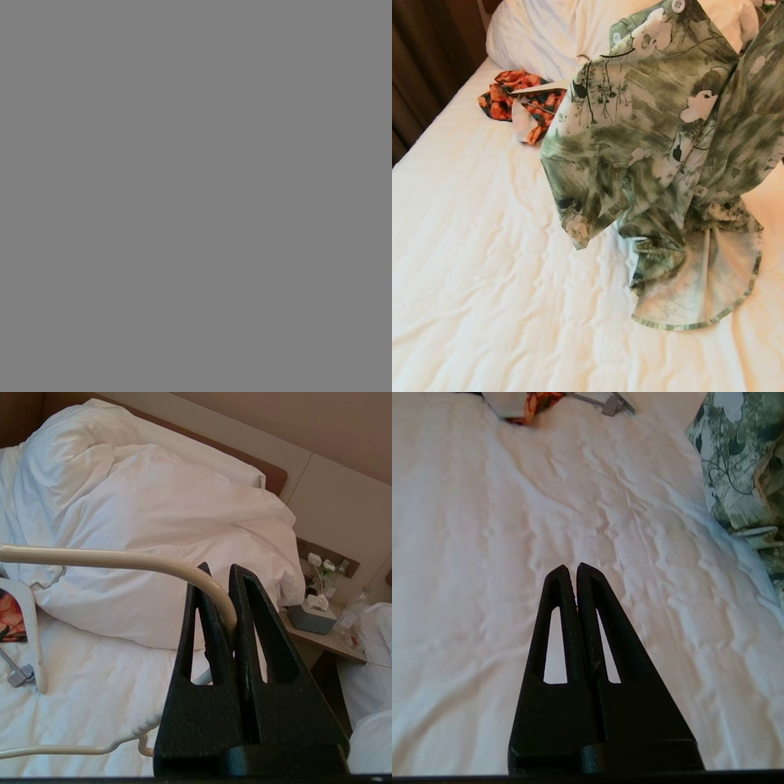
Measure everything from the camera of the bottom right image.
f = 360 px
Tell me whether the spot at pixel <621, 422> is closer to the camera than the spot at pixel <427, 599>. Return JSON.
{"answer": false}

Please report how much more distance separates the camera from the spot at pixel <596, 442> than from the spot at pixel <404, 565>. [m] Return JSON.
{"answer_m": 0.289}

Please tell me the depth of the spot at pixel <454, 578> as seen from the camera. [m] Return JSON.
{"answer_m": 0.433}

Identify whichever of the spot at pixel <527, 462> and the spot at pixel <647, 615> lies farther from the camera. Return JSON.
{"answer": "spot at pixel <527, 462>"}

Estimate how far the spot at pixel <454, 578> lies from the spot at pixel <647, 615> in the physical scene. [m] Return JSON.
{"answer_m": 0.250}

